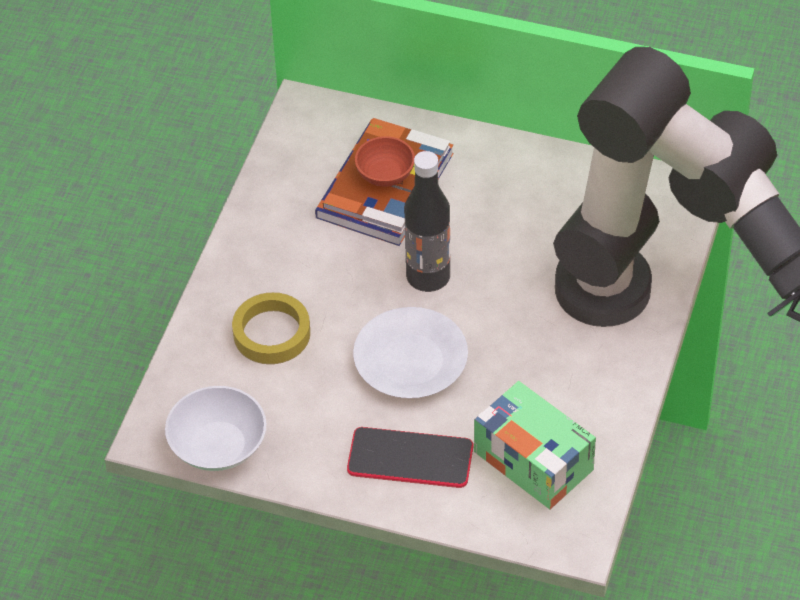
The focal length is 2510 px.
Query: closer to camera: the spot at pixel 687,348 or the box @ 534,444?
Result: The box @ 534,444.
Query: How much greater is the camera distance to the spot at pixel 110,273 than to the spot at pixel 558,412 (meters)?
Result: 1.03 m.
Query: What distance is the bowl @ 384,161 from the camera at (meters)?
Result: 3.46 m.
